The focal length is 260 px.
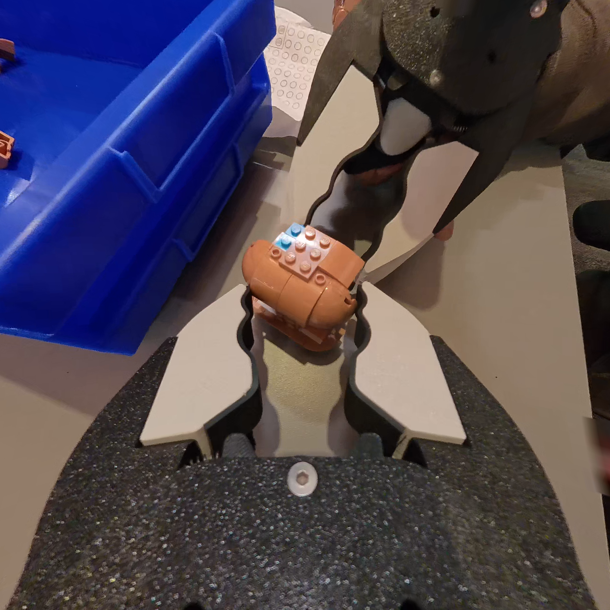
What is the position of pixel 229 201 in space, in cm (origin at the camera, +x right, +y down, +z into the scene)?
(-6.1, -8.4, 20.7)

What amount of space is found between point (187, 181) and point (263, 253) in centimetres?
6.7

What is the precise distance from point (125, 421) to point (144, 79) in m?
0.122

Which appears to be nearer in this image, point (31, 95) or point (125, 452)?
point (125, 452)

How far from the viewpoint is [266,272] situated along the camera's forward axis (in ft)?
0.385

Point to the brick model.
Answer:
[298,284]

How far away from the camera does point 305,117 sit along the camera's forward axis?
125 millimetres

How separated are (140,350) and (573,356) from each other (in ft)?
0.947

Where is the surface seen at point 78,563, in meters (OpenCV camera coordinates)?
(-0.036, 0.040, 0.040)

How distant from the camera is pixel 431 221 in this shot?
13.4 centimetres

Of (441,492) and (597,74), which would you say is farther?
(597,74)

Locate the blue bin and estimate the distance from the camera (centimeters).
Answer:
(132, 165), 9.1 centimeters

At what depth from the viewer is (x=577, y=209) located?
36.5 cm

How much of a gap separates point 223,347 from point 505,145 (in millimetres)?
156

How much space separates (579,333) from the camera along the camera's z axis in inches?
7.14

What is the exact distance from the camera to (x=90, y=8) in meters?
0.171

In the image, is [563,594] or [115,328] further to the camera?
[115,328]

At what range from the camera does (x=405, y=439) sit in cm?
6.2

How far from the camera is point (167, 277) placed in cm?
14.2
